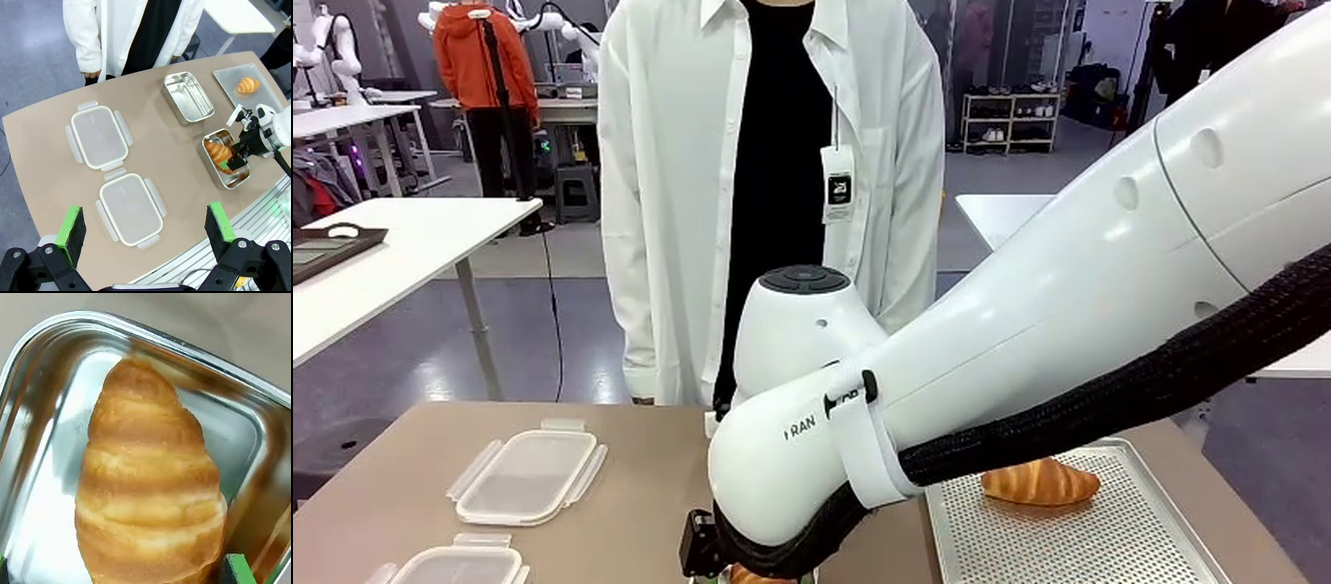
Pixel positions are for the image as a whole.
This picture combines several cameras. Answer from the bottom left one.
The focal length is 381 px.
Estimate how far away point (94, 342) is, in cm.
16.8
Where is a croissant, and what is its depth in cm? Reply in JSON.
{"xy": [148, 496], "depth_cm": 14.9}
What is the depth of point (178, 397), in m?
0.159
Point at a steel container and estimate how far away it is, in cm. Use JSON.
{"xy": [5, 454], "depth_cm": 15.6}
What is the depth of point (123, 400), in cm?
15.2
